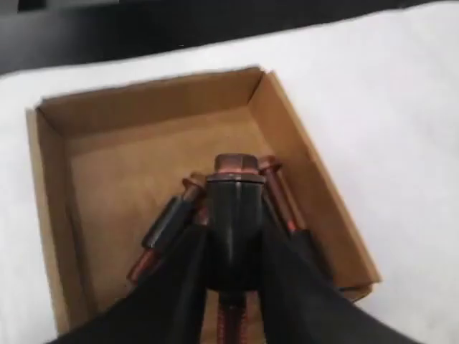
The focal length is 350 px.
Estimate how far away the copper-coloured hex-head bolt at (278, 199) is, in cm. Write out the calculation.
Real size ≈ 5.1 cm
Opposite edges: (267, 156), (287, 229)
Apparent size = √((287 - 267)² + (229 - 156)²) = 76 px
Depth = focal length × real size / apparent size = 350 × 5.1 / 76 = 23.5 cm
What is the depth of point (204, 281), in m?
0.104
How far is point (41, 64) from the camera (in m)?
0.263
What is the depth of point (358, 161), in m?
0.270
